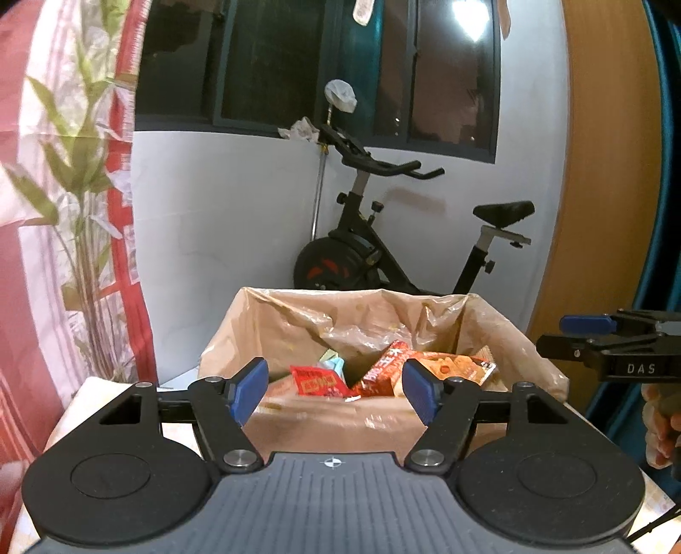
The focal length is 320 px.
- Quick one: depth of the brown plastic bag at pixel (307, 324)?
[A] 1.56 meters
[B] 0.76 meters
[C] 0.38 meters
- [C]
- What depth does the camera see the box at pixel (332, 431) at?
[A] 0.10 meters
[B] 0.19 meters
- [B]
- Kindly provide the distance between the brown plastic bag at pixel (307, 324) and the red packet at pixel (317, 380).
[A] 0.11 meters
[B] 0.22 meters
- [A]
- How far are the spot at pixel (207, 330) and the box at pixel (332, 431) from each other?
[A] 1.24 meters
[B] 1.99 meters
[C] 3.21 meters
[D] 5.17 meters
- [A]
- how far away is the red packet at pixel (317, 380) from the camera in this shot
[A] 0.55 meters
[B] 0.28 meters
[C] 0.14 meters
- [B]
